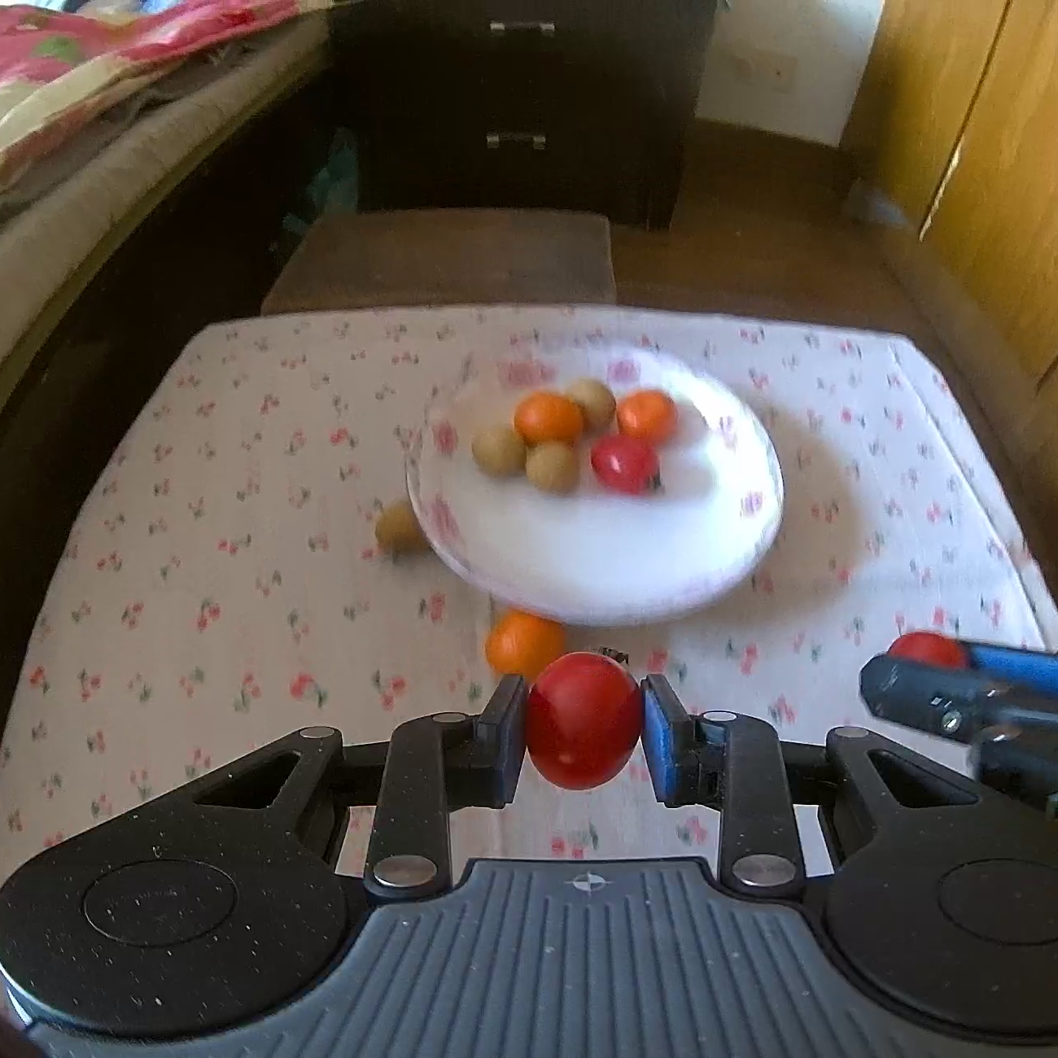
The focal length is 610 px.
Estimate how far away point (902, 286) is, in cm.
98.6
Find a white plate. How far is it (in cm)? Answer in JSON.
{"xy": [614, 570], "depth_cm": 28.5}
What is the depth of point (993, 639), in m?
0.282
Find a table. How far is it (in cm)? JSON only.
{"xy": [184, 529], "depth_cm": 27.5}
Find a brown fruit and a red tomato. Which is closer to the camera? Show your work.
Brown fruit: pixel (399, 526), depth ≈ 27.1 cm
Red tomato: pixel (584, 720), depth ≈ 13.4 cm
Compare the depths: 13.4 < 27.1
Answer: red tomato
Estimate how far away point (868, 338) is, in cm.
42.2
